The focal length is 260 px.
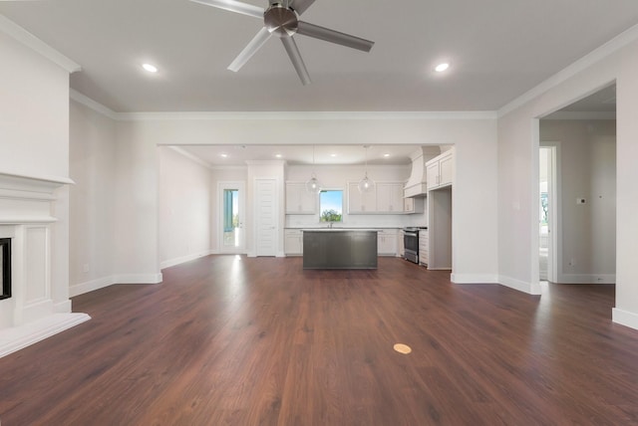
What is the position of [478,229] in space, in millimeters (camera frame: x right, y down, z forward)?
(2601, 269, 4250)

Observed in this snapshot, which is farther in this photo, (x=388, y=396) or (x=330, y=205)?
(x=330, y=205)

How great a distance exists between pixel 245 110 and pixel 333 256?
329cm

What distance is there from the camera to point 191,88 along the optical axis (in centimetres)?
346

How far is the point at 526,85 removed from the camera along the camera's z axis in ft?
11.2

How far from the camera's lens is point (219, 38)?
2.53 metres

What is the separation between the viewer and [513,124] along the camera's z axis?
3.94 meters

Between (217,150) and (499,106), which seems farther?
(217,150)

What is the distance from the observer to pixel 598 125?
4.25 m

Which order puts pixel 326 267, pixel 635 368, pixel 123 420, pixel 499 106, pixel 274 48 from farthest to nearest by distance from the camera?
1. pixel 326 267
2. pixel 499 106
3. pixel 274 48
4. pixel 635 368
5. pixel 123 420

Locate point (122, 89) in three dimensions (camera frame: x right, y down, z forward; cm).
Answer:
(-262, -165, 346)

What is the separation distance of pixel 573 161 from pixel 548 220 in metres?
1.03

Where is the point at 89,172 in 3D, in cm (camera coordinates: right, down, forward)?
(-337, -59, 381)

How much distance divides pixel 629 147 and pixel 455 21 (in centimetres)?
206

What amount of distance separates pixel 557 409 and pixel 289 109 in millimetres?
4237

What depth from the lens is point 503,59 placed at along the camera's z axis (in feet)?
9.34

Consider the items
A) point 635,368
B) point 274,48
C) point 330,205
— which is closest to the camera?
point 635,368

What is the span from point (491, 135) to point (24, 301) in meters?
6.24

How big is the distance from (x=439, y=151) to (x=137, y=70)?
5.87 m

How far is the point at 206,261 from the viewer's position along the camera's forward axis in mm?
6758

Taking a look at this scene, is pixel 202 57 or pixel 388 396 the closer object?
pixel 388 396

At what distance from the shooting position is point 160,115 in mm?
4270

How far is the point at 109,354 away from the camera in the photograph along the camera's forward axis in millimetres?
1955
